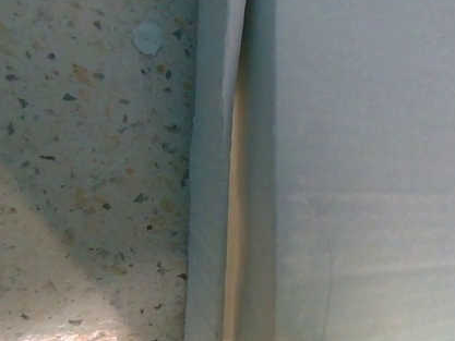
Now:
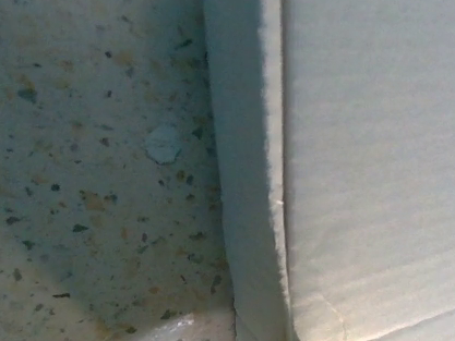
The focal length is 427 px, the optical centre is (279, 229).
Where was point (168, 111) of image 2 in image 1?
[153, 9]
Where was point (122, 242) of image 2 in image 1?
[105, 119]
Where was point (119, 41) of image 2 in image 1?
out of view
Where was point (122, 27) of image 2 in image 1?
out of view
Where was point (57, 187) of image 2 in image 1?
[53, 57]
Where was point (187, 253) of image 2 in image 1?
[161, 142]
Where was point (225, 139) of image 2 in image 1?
[200, 41]
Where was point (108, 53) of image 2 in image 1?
out of view
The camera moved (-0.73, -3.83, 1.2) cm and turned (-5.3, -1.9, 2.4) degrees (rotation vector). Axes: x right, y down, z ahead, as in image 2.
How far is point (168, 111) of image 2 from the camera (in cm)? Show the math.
Match in image 1: (153, 9)
Lens distortion: small
Corrected for the turn = (153, 9) rotated by (5.3, 1.9, -2.4) degrees = (152, -36)
Parallax in y = -36 - 111 = -147 px
Pixels from centre = -36 - 229 = -265 px
Depth = (focal length · move down - pixels from centre · move ahead) / parallax = (427 · (-3.83) - (-265) · 1.2) / (-147) = (-1635.41 - (-318)) / (-147) = -1317.41 / (-147) = 9.0 cm
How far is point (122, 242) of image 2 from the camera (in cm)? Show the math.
Match in image 1: (105, 119)
Lens distortion: small
Corrected for the turn = (105, 119) rotated by (5.3, 1.9, -2.4) degrees = (111, 85)
Parallax in y = 85 - 242 = -157 px
Pixels from centre = 85 - 229 = -144 px
Depth = (focal length · move down - pixels from centre · move ahead) / parallax = (427 · (-3.83) - (-144) · 1.2) / (-157) = (-1635.41 - (-172.8)) / (-157) = -1462.61 / (-157) = 9.3 cm
